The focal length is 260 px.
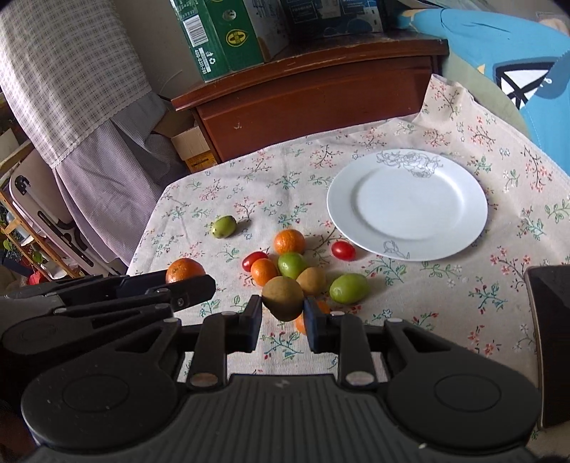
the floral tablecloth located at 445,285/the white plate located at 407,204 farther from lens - The white plate
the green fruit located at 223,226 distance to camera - 34 centimeters
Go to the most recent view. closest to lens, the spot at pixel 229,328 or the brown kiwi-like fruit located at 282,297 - The spot at pixel 229,328
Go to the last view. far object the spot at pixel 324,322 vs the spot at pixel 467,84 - The spot at pixel 467,84
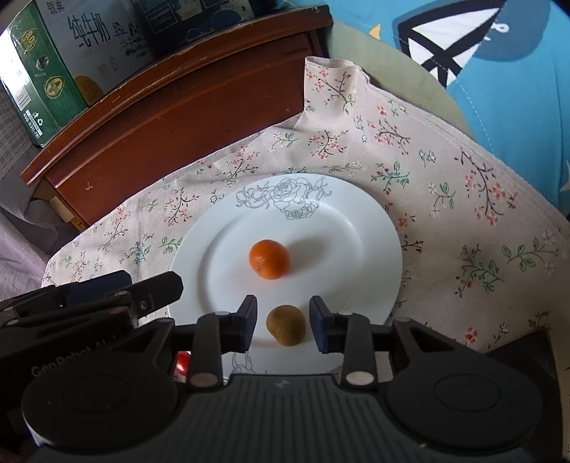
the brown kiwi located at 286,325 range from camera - 16 centimeters
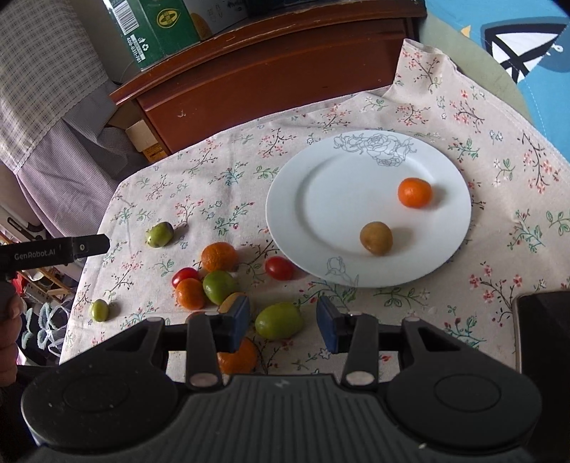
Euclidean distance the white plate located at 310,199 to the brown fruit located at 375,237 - 9 centimeters
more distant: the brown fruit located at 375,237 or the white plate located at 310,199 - The white plate
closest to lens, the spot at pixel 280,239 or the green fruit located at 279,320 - The green fruit located at 279,320
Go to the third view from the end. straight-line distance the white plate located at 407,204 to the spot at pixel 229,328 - 27 centimeters
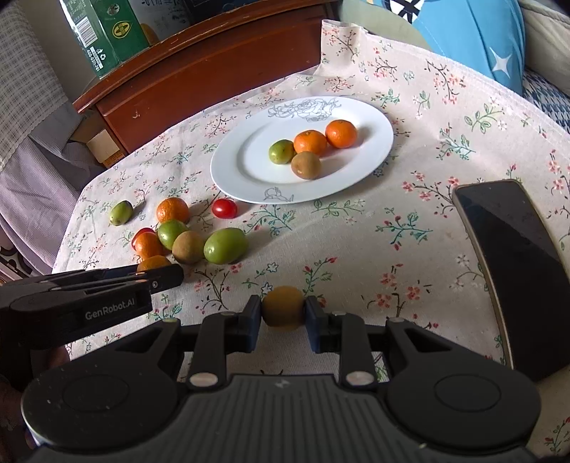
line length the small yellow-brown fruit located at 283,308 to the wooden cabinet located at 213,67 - 40 centimeters
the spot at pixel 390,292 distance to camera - 16 centimeters
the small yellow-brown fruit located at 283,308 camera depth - 13 centimeters
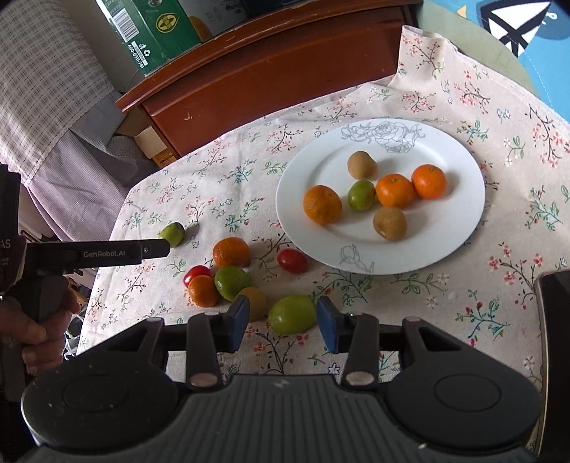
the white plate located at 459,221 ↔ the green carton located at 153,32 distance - 42 centimeters
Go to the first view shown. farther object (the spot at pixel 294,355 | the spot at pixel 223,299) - The spot at pixel 223,299
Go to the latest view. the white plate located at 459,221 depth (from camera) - 18 centimeters
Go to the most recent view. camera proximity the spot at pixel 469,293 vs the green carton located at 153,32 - The spot at pixel 469,293
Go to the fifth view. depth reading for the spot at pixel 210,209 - 32 centimeters
